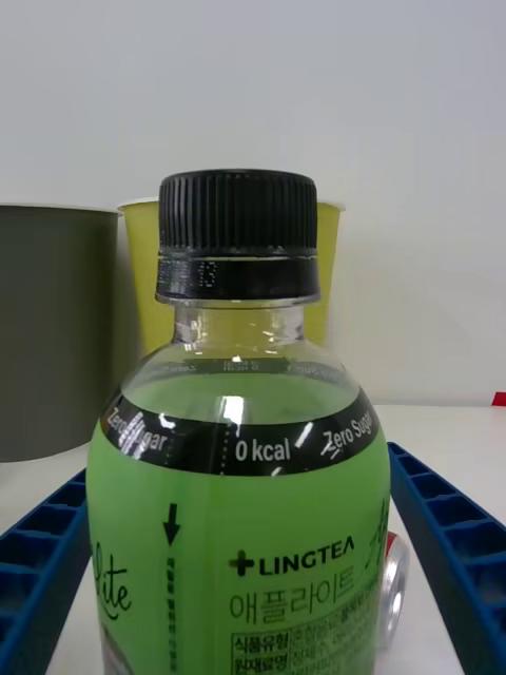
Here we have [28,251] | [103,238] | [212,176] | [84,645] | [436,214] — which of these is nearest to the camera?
[212,176]

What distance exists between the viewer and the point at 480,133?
0.432 m

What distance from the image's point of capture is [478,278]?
47.4 centimetres

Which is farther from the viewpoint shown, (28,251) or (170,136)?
(170,136)

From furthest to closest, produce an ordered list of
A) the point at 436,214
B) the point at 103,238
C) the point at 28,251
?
the point at 436,214 → the point at 103,238 → the point at 28,251

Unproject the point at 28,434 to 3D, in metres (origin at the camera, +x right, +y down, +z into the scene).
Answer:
(-0.204, 0.088, 0.376)

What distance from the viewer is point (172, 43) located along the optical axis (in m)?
0.421

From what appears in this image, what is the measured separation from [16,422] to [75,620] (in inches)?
8.02

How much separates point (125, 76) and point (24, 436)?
1.234ft

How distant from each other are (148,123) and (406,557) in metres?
0.456

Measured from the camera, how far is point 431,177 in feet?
1.466

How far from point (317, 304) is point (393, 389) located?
0.709 ft

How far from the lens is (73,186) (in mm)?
459

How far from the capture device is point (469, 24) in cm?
40.8

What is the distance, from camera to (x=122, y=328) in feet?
1.616

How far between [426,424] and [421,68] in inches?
14.85

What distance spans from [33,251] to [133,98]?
0.717ft

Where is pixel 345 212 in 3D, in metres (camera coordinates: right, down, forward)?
(0.105, -0.141, 0.462)

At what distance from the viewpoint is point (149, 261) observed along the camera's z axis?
33.2 centimetres

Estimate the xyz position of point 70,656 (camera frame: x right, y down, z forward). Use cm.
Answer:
(-8.8, 15.5, 20.0)

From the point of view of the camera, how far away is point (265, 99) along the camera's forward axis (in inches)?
17.03

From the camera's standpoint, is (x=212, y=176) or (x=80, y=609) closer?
(x=212, y=176)
